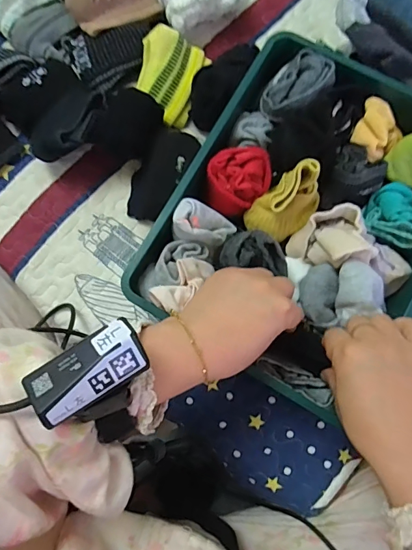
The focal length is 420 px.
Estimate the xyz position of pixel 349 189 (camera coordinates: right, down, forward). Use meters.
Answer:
(0.134, -0.081, 0.408)

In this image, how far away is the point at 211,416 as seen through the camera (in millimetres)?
419

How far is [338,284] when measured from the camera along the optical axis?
1.227 feet

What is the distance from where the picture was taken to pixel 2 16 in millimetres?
495

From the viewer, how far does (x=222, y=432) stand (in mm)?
421

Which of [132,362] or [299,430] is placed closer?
[132,362]

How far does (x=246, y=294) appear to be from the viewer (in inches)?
12.10

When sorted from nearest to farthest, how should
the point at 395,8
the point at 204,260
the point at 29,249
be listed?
the point at 204,260
the point at 29,249
the point at 395,8

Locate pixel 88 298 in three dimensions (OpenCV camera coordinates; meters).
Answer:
(-0.128, 0.026, 0.446)

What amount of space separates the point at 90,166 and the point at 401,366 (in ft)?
1.21

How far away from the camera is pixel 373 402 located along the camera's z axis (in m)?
0.29

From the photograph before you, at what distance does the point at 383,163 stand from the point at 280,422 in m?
0.27

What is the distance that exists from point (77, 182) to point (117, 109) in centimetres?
9.1

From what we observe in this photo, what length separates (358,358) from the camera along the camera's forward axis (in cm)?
30.7

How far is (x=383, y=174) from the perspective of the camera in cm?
40.9

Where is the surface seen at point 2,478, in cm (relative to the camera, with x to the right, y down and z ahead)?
(-11.1, 11.1, 21.7)

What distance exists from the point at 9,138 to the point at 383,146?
0.39 m

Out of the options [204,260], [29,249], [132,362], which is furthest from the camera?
[29,249]

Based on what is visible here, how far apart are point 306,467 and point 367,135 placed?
32.9 cm

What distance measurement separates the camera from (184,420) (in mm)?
425

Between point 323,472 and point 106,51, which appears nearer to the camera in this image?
point 323,472

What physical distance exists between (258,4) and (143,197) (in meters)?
0.30
